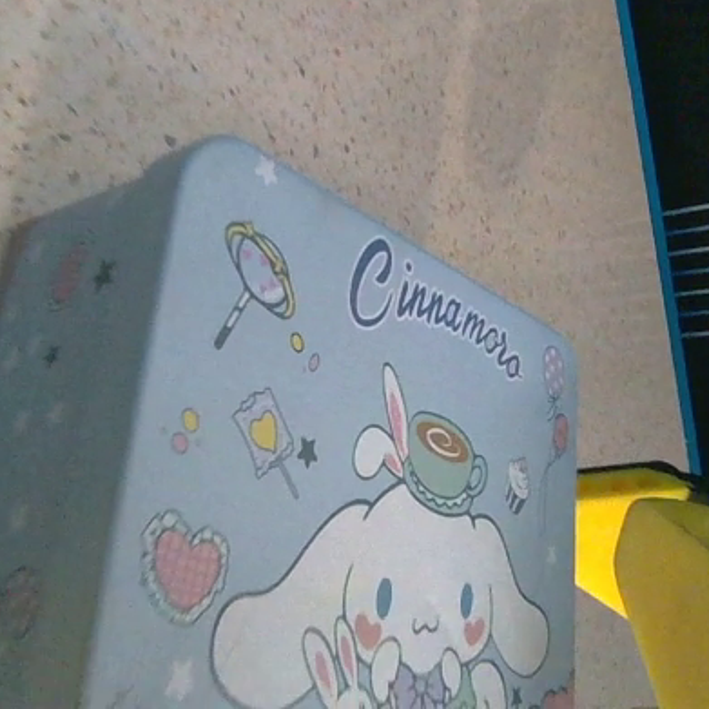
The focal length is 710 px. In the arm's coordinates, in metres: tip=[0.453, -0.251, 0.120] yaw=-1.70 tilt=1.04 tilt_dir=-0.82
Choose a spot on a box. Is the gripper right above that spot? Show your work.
Box: at (262, 474)
Spot straight below the gripper: (152, 518)
Offset right in the picture: about 0.024 m
Offset up in the picture: about 0.006 m
Picture right, in the arm's axes = (cos(yaw), sin(yaw)) = (cos(-1.70), sin(-1.70)) = (-0.129, -0.992)
Picture up, in the arm's axes = (-sin(yaw), cos(yaw)) = (0.992, -0.129)
Move = offset right * picture right + offset up * picture up = 0.024 * (-0.129, -0.992) + 0.006 * (0.992, -0.129) = (0.003, -0.025) m
Target = tip + move = (0.453, -0.251) + (0.003, -0.025) = (0.456, -0.276) m
Distance to move = sqrt(0.003^2 + (-0.025)^2) = 0.025 m
Lined up (within 0.02 m)? 0.025 >= 0.02, so no
